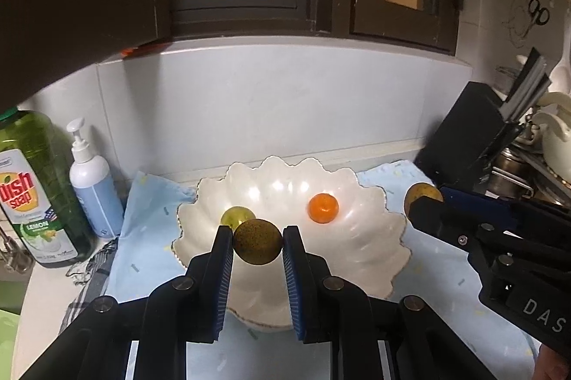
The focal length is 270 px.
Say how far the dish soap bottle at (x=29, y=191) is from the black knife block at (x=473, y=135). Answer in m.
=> My estimate is 0.66 metres.
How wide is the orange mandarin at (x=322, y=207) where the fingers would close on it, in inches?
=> Looks like 2 inches.
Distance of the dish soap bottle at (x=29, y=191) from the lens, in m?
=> 0.23 metres from the camera.
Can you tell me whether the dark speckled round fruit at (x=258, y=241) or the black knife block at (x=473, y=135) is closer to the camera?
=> The dark speckled round fruit is nearer the lens.
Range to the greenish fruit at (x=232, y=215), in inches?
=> About 13 inches from the camera.
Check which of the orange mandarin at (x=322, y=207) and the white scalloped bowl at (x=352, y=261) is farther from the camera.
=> I think the orange mandarin.
